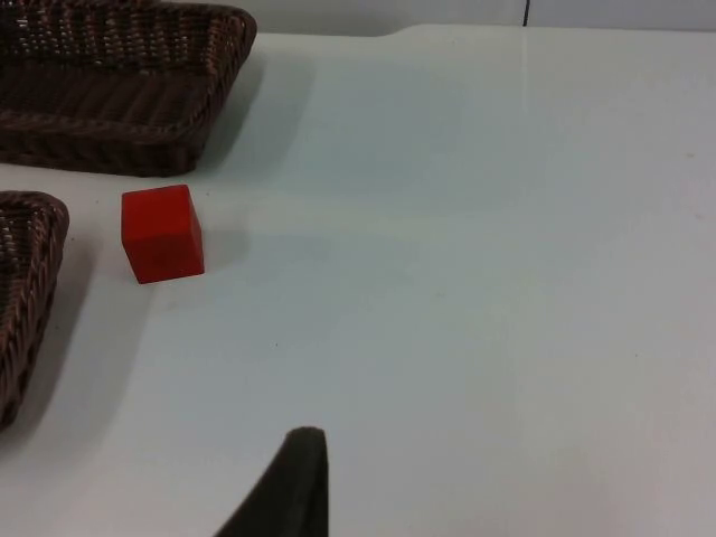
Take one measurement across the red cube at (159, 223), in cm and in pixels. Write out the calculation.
Actual size ≈ 6.6 cm
Endpoints: (154, 189), (168, 280)
Size in the image = √((168 − 154)² + (280 − 189)²) = 92 px
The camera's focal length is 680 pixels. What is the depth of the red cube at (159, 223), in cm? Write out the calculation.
Depth = focal length × actual size / size in the image = 680 × 6.6 / 92 = 48.8 cm
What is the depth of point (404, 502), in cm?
39.0
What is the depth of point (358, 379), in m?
0.45
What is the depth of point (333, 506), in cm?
39.0
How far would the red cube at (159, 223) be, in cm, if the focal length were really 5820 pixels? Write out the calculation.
Depth = focal length × actual size / size in the image = 5820 × 6.6 / 92 = 417.5 cm
